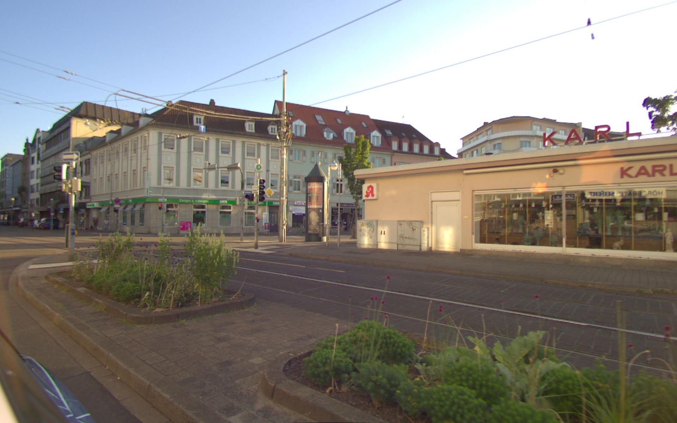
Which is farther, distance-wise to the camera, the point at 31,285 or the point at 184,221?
the point at 184,221

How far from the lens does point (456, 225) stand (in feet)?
51.2

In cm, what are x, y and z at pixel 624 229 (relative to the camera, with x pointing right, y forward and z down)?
(1019, 1229, 64)

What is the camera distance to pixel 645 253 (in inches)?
449

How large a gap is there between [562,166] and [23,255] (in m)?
20.7

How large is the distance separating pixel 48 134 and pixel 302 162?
65916 millimetres

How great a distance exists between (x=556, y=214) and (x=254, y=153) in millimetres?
32847

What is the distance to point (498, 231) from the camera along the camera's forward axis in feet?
48.7

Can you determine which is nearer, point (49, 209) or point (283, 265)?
point (283, 265)

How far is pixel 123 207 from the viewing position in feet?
135

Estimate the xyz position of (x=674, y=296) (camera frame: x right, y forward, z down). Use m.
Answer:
(6.84, 7.05, 1.69)

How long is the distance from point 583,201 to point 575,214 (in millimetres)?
3775

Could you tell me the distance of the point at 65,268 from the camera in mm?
9960

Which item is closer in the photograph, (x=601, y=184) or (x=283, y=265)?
(x=283, y=265)

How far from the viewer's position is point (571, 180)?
1271 cm

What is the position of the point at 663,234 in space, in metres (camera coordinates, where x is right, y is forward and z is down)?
(10.71, 11.42, 0.77)

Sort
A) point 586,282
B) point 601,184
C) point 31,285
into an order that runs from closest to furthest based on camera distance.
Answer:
point 31,285, point 586,282, point 601,184

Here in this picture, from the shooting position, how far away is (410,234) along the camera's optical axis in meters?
16.4

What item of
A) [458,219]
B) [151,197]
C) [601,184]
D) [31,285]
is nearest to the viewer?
[31,285]

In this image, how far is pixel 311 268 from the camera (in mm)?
10973

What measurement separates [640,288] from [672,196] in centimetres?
947

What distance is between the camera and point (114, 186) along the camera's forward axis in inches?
1746

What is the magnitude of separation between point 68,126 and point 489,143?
74753 mm
